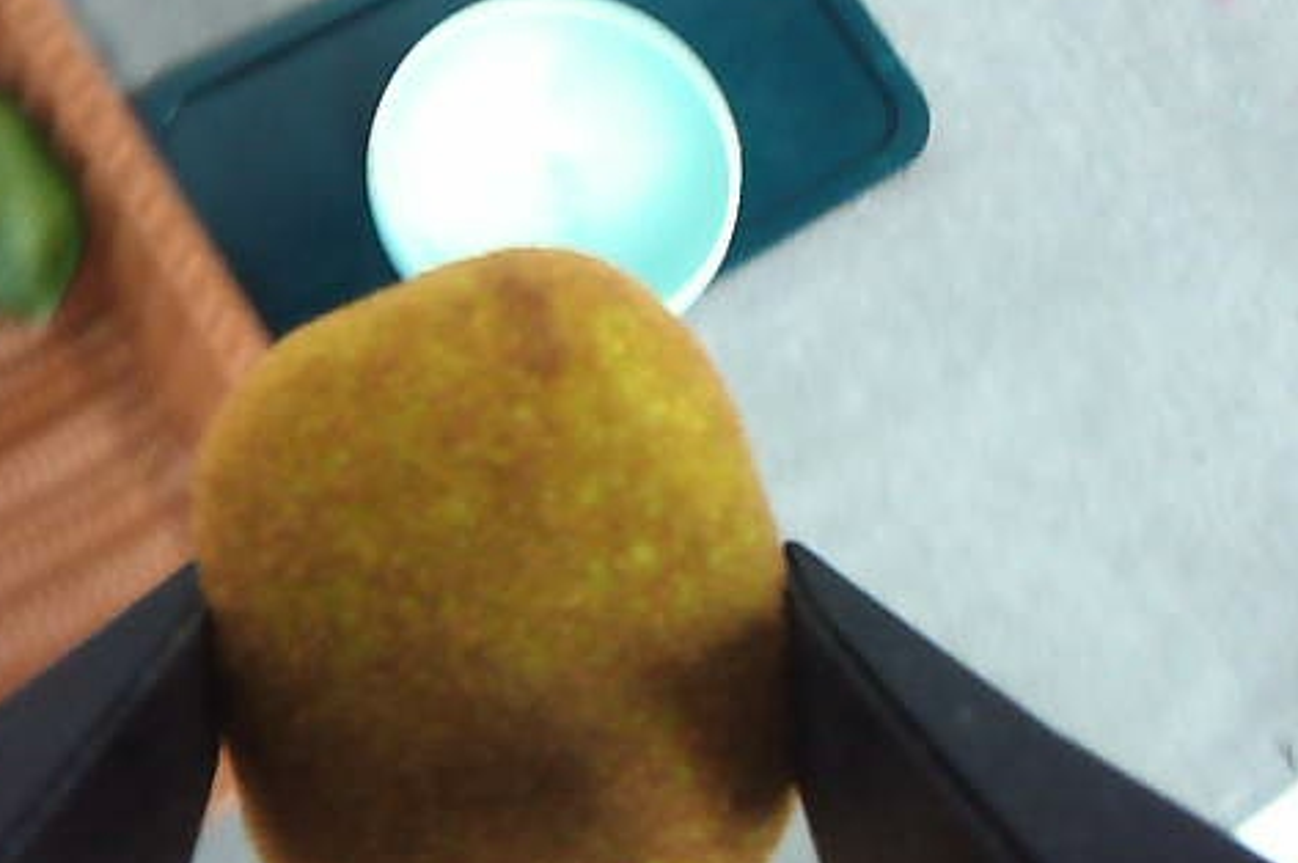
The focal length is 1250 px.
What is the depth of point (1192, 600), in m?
0.455
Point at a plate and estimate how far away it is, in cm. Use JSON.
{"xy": [818, 37], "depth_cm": 48.7}
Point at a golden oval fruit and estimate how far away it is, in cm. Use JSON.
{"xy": [504, 586], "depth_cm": 9.6}
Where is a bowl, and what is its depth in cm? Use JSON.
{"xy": [548, 147], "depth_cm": 45.4}
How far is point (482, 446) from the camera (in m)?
0.099
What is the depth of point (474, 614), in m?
0.096
